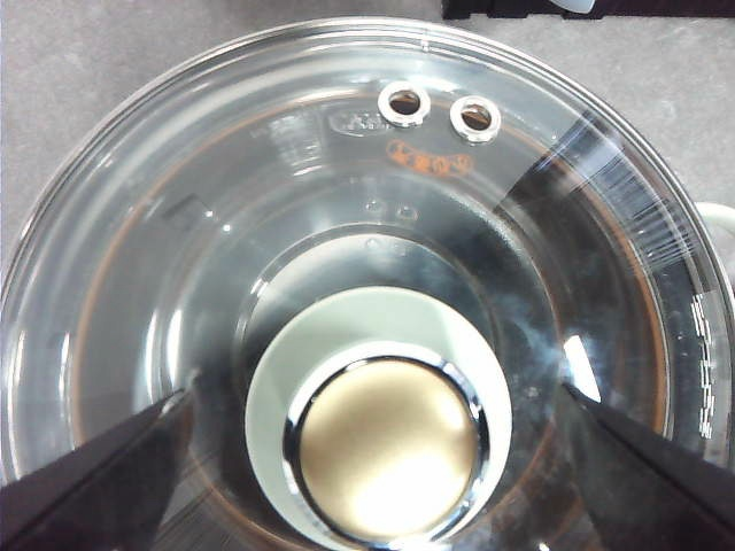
Along the viewing direction, how far away is the lid at (x=345, y=230)? Answer: Looks like 0.27 meters.
Find the depth of the knob at (x=386, y=449). Answer: About 0.11 meters from the camera.
What distance is there between the spot at (x=295, y=245) and the lid at (x=345, y=230)? Answer: Approximately 0.03 meters.
the spot at (x=154, y=526) or the spot at (x=369, y=262) nearer to camera Answer: The spot at (x=154, y=526) is closest.
Q: distance between the spot at (x=369, y=262) and the spot at (x=234, y=234)? Answer: Close to 0.07 meters.
